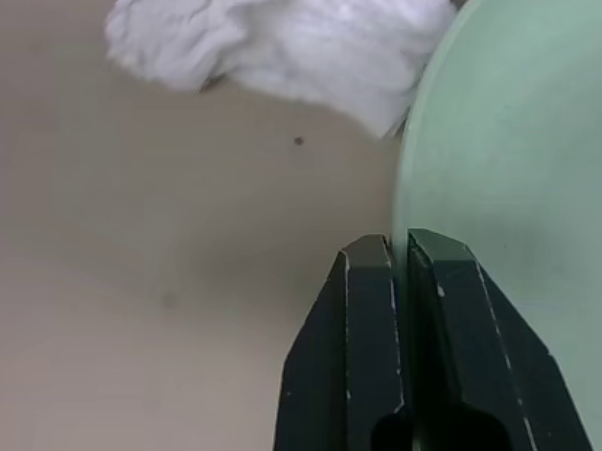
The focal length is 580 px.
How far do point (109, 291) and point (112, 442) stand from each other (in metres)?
0.03

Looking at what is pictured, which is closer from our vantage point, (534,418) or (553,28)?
(534,418)

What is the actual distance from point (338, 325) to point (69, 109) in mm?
95

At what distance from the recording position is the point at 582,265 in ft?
0.40

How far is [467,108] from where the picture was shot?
0.12 meters

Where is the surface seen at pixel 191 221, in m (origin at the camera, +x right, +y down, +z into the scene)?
(-0.025, -0.001, 0.135)

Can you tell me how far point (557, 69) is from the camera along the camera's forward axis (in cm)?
12.7

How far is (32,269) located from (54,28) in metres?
0.06

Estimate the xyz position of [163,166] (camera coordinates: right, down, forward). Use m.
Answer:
(-0.032, -0.014, 0.136)

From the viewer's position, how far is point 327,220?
0.453 ft

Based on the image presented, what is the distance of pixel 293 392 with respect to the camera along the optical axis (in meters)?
0.07

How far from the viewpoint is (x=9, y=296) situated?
5.13 inches

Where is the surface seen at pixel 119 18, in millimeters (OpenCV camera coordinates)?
(-41, -48, 130)

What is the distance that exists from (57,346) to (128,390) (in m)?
0.02

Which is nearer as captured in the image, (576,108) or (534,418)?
(534,418)

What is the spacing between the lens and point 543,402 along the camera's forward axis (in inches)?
2.51

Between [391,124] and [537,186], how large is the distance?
36 millimetres

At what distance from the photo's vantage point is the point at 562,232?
12.4 cm

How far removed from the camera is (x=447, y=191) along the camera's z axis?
0.12 meters

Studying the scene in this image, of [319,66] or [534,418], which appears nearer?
[534,418]

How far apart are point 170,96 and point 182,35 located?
16mm
